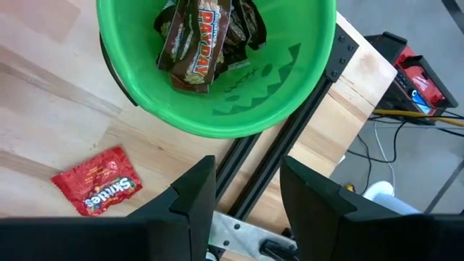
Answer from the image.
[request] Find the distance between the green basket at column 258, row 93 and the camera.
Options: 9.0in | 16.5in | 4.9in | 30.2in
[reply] 9.0in
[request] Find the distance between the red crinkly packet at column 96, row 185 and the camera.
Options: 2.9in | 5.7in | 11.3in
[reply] 11.3in
